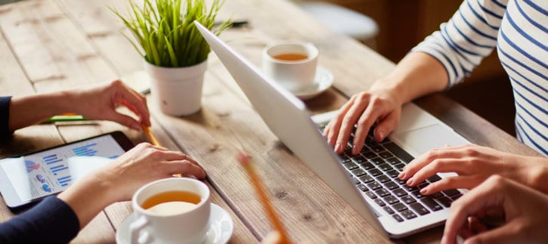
> Depth reading at the white teacup at <291, 64> in cm? Round it. Just the number.
156
> The white saucer at <317, 84> vs the laptop keyboard at <386, 180>: is the first one farther from the camera? Write 1 for yes and 0 for no.
1
> Camera distance of the white ceramic pot at <177, 88> in cm? Round it. Just the number.
153
> Guess how far point <76, 5> is from the lens. (in cm) Round it. Just the number.
199
> Estimate how far from the lens point <360, 136> is. (in cm) Round it. Just the number.
142
